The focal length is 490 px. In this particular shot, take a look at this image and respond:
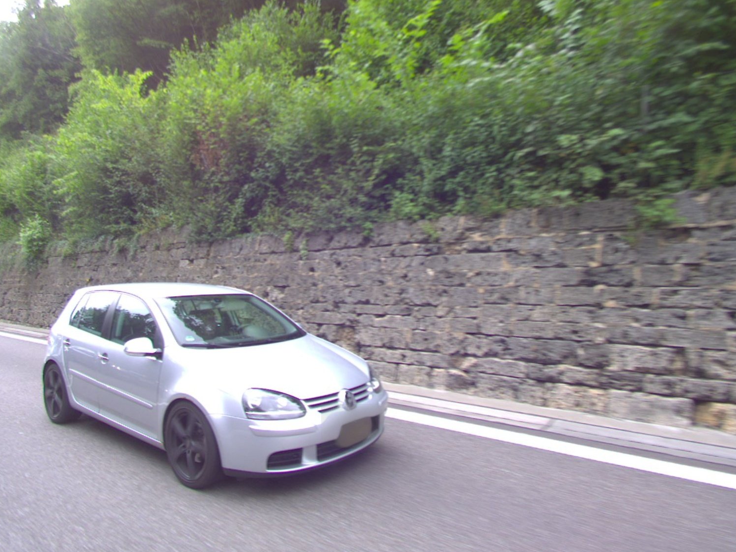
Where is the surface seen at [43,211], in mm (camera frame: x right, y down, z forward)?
(-11704, -2278, 16851)

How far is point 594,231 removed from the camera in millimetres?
5629

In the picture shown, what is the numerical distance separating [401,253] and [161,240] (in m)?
6.92

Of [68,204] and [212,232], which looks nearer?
[212,232]

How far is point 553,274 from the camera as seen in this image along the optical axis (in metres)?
5.74

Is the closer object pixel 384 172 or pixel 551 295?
pixel 551 295

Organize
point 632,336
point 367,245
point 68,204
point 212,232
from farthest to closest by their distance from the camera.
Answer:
1. point 68,204
2. point 212,232
3. point 367,245
4. point 632,336

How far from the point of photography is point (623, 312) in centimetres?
523

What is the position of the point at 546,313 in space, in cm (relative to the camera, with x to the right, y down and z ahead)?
(199, 41, 566)

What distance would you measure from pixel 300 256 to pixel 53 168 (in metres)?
13.6

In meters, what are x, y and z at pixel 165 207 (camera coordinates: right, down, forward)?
(-4.94, -1.61, 11.62)

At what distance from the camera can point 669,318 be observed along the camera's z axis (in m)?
4.99

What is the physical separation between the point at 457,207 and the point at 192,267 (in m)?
6.05

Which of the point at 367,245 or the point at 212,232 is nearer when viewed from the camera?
the point at 367,245

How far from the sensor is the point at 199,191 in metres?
10.5

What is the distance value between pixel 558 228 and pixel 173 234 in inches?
331

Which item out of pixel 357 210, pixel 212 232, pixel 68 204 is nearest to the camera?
pixel 357 210

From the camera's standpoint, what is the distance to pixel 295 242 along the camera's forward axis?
8.45 meters

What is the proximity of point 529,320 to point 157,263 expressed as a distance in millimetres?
8745

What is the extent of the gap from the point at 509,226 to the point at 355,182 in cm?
272

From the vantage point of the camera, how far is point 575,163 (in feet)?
19.9

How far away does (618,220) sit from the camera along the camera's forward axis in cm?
548

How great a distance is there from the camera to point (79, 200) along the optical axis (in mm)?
15504
